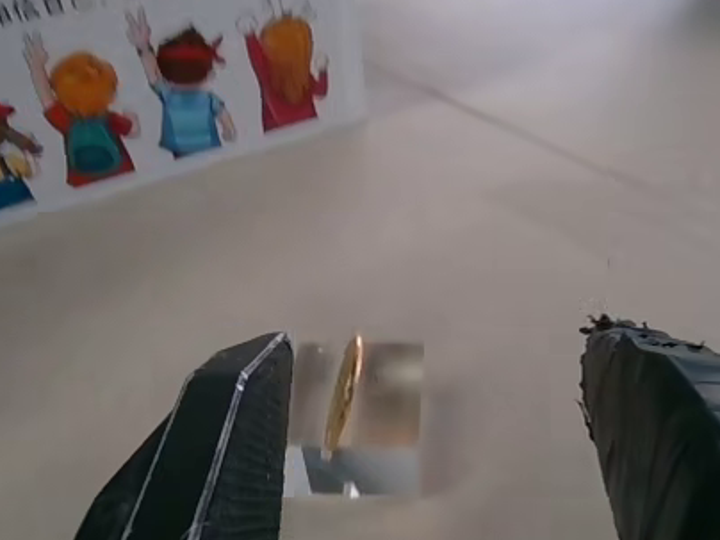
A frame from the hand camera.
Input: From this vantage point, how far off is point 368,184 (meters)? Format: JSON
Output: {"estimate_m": 0.243}
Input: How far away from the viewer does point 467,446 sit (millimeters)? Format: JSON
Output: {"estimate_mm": 149}
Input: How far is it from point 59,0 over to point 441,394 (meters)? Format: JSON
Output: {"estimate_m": 0.160}
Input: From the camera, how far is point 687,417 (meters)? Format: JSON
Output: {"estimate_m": 0.072}
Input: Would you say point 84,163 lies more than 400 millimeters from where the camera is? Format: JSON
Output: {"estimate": false}
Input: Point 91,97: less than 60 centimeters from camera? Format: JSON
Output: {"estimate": true}
